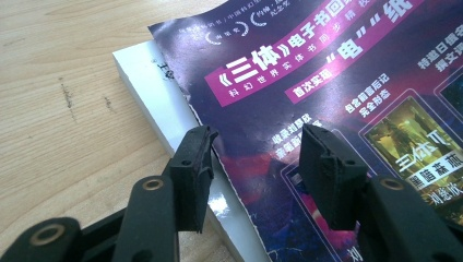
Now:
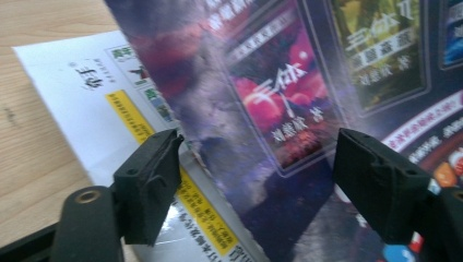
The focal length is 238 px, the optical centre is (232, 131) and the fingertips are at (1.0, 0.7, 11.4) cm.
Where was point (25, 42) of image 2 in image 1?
[115, 43]
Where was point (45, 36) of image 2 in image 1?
[128, 37]
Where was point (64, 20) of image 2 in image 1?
[141, 22]
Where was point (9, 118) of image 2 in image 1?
[107, 105]
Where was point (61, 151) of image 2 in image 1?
[146, 131]
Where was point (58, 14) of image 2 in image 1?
[136, 17]
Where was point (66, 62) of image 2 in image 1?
[150, 59]
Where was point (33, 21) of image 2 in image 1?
[119, 25]
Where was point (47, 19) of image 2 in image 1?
[128, 22]
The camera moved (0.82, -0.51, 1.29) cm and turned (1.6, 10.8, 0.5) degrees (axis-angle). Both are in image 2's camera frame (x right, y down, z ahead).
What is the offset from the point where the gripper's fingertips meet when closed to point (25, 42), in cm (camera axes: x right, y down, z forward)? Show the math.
Same point in image 1: (115, 43)
Lens distortion: small
Corrected for the turn = (115, 43) rotated by (-1.6, -10.8, -0.5) degrees = (54, 42)
Parallax in x = 54 - 25 = 29 px
Pixels from centre = 54 - 232 = -178 px
Depth = (focal length × move right - pixels from centre × move ahead) / parallax = (238 × 0.82 - (-178) × 1.29) / 29 = (195.16 - (-229.62)) / 29 = 424.78 / 29 = 14.6 cm
Right of the camera ≈ -12.8 cm
Down from the camera ≈ -5.6 cm
Offset = (right, down, depth) - fingertips = (-12.8, -5.6, 14.6) - (1.0, 0.7, 11.4) = (-13.8, -6.3, 3.2) cm
Between the fingers? no
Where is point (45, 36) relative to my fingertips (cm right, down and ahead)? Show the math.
Same point in image 1: (128, 37)
Lens distortion: small
Corrected for the turn = (128, 37) rotated by (-1.6, -10.8, -0.5) degrees = (70, 36)
Parallax in x = 70 - 45 = 25 px
Pixels from centre = 70 - 232 = -162 px
Depth = (focal length × move right - pixels from centre × move ahead) / parallax = (238 × 0.82 - (-162) × 1.29) / 25 = (195.16 - (-208.98)) / 25 = 404.14 / 25 = 16.2 cm
Right of the camera ≈ -12.9 cm
Down from the camera ≈ -6.5 cm
Offset = (right, down, depth) - fingertips = (-12.9, -6.5, 16.2) - (1.0, 0.7, 11.4) = (-13.9, -7.2, 4.8) cm
Between the fingers? no
